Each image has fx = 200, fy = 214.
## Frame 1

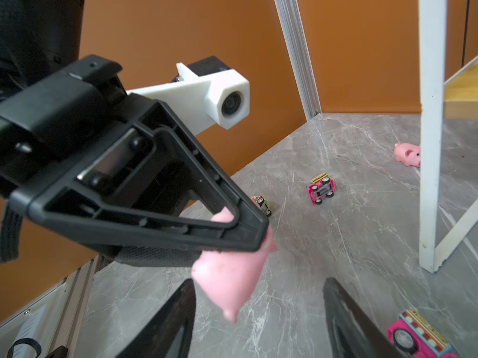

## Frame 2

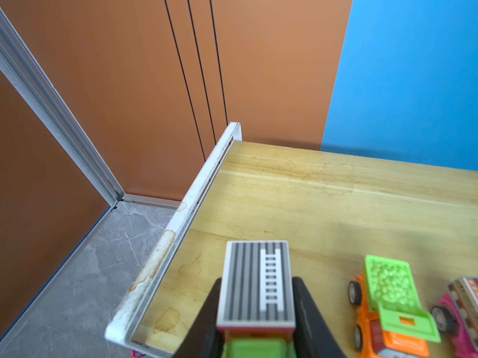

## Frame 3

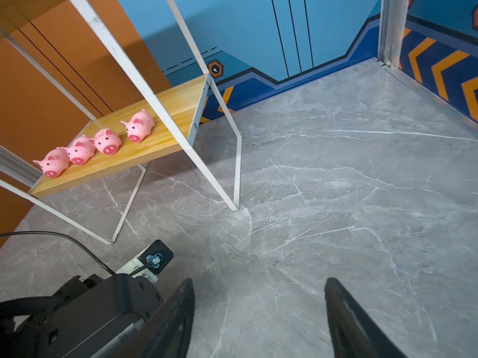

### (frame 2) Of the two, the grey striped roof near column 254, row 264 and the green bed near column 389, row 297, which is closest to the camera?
the grey striped roof

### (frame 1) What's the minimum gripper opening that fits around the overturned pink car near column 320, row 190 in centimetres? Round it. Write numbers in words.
five centimetres

